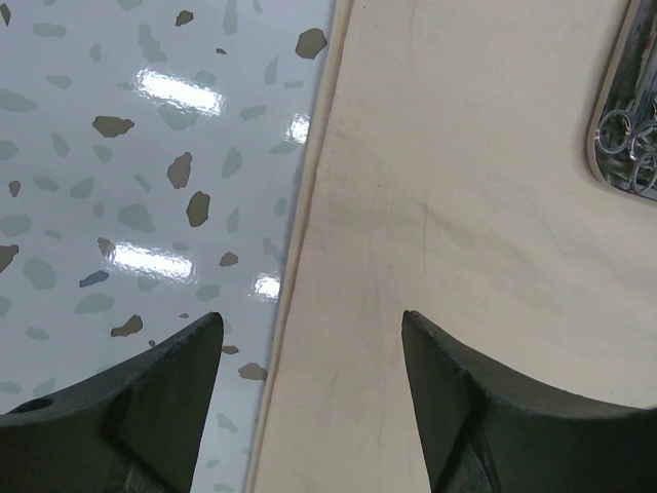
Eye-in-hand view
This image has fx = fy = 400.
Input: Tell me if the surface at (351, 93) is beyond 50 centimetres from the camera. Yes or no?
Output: No
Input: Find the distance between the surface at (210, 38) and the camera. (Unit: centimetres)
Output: 21.1 centimetres
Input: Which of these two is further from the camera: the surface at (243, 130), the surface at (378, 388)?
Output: The surface at (378, 388)
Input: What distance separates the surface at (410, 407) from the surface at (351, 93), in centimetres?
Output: 21.6 centimetres
